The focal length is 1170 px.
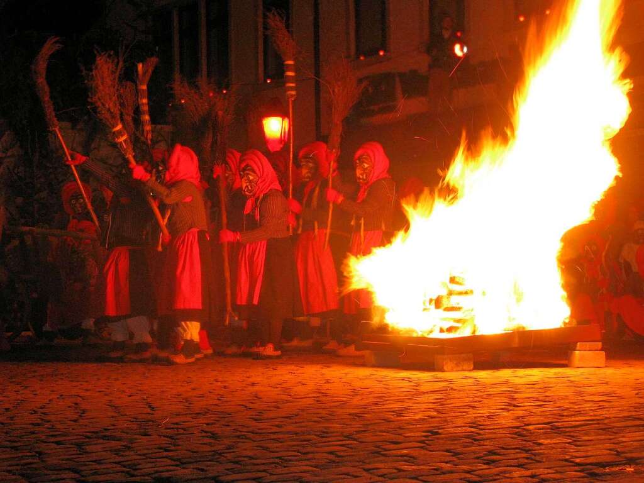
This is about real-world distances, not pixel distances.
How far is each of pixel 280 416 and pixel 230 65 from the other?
739 inches

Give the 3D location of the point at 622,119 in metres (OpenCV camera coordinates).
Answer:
(3.63, -1.47, 14.07)

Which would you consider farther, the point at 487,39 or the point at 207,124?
the point at 487,39

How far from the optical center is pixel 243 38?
82.8ft

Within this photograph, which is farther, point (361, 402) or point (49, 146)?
point (49, 146)

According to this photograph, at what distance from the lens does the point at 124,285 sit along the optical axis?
11.8m

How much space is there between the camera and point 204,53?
86.8 ft

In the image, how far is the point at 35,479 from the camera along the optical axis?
5754 millimetres

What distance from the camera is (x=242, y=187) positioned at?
12.1 m

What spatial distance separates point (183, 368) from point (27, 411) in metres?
2.82

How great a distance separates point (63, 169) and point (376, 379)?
12336mm

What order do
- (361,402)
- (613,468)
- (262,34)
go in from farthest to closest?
(262,34) > (361,402) > (613,468)

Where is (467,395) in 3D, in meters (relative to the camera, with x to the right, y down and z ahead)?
(1.04, 1.09, 8.30)

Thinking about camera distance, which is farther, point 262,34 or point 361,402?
point 262,34

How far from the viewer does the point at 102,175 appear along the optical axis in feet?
38.6

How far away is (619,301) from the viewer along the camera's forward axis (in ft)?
45.3

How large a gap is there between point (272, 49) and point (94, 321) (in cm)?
1219

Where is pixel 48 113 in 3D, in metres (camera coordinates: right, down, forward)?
(-2.84, -1.33, 12.08)

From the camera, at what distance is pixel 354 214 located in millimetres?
12141

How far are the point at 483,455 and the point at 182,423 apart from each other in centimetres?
226

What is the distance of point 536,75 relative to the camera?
12.8 m

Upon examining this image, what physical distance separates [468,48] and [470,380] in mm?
10757

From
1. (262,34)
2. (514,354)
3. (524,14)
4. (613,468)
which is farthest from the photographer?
(262,34)
